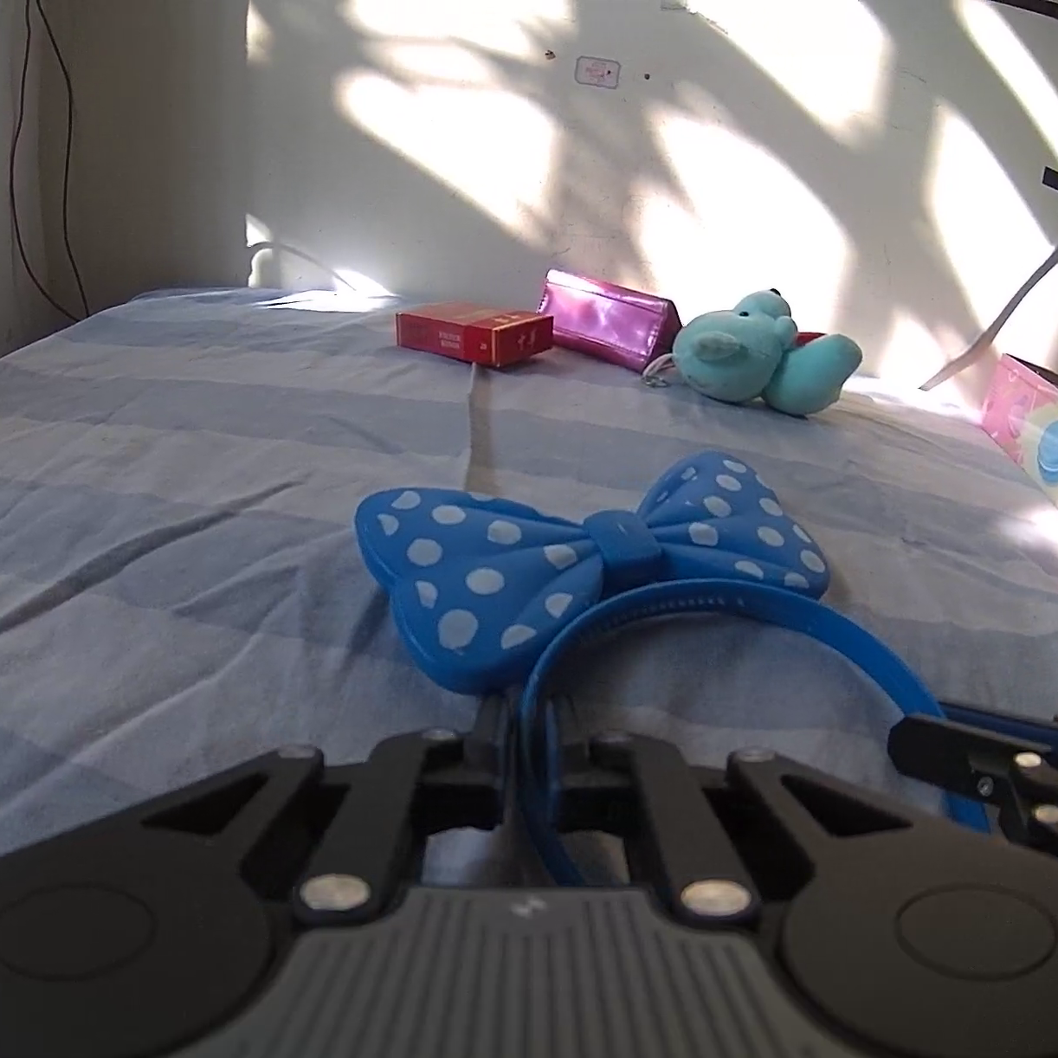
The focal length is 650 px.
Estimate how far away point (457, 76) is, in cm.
41.1
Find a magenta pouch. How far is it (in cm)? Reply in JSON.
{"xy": [607, 319], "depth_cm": 40.7}
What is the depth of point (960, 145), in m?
0.371
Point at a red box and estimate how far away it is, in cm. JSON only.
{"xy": [474, 333], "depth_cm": 36.3}
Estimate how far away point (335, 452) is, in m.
0.273
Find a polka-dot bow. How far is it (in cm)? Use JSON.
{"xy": [593, 564], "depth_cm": 18.7}
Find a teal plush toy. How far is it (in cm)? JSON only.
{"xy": [759, 355], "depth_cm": 34.0}
